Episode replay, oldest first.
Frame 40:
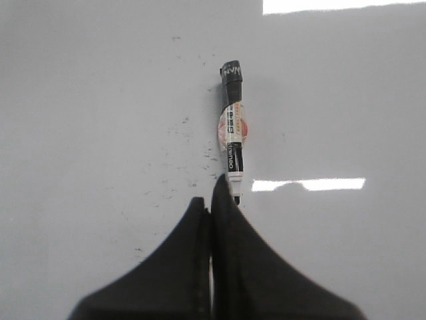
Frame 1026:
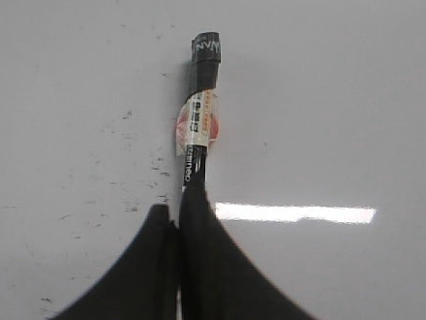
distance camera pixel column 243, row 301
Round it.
0.08 meters
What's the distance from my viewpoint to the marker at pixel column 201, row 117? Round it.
0.32 meters
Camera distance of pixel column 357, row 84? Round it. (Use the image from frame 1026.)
0.36 meters
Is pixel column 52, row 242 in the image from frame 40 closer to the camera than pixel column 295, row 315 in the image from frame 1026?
No
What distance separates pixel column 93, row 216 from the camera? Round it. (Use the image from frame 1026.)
0.33 meters
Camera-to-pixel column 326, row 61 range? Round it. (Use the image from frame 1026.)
0.36 meters
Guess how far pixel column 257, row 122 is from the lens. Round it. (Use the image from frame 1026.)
0.35 meters
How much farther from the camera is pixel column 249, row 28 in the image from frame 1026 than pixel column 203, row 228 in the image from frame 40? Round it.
0.25 meters
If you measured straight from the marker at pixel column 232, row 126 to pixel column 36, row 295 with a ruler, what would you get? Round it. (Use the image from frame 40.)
0.25 meters
